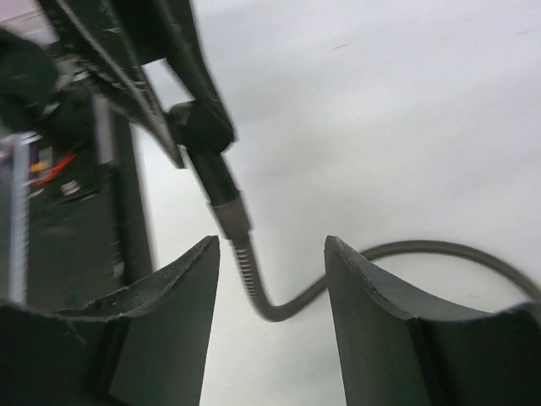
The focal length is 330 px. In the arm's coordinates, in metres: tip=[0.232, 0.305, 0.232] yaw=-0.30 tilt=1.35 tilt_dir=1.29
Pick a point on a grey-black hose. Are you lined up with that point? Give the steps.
Grey-black hose: pixel (226, 202)
Spot straight below the gripper: (292, 312)
Error right in the picture ≈ -0.031 m
Error up in the picture ≈ 0.039 m
Picture right, in the arm's axes = (cos(yaw), sin(yaw)) = (cos(-0.30), sin(-0.30)) = (0.955, -0.296)
Picture up, in the arm's axes = (-sin(yaw), cos(yaw)) = (0.296, 0.955)
Move = error right × picture right + error up × picture up = -0.031 × (0.955, -0.296) + 0.039 × (0.296, 0.955) = (-0.018, 0.046) m
New position = tip + move = (0.232, 0.305) + (-0.018, 0.046) = (0.214, 0.351) m
Length of the move = √((-0.018)² + 0.046²) = 0.049 m
Lined up (within 0.02 m)? 0.049 ≥ 0.02, so no
